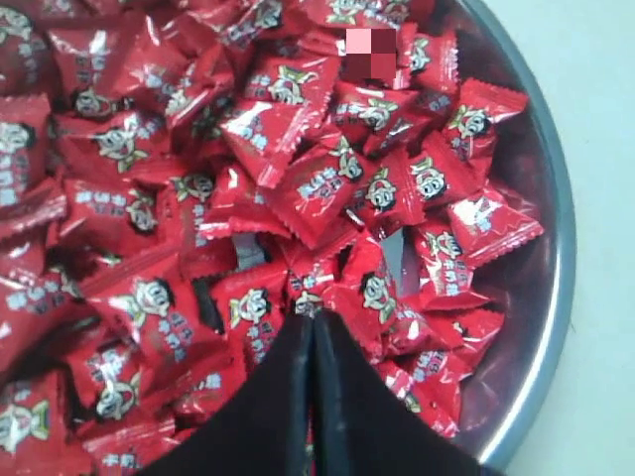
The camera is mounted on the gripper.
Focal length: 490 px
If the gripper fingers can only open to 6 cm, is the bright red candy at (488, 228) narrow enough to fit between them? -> Yes.
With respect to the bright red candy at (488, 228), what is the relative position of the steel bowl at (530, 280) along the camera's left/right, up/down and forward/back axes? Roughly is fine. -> 1 cm to the right / 2 cm down / 0 cm back.
